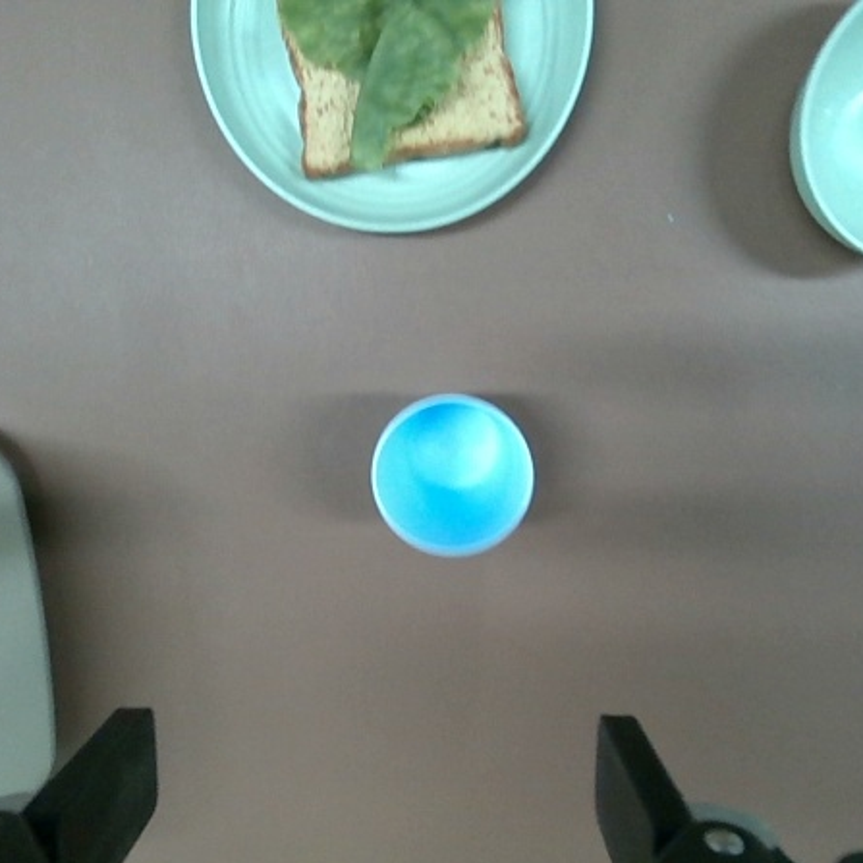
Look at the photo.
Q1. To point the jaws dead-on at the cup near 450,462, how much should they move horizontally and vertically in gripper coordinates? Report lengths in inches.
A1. Right 1.0 inches; up 1.7 inches

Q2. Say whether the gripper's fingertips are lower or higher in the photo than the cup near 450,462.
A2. Lower

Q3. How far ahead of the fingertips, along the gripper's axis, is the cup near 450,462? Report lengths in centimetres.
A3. About 27.4 centimetres

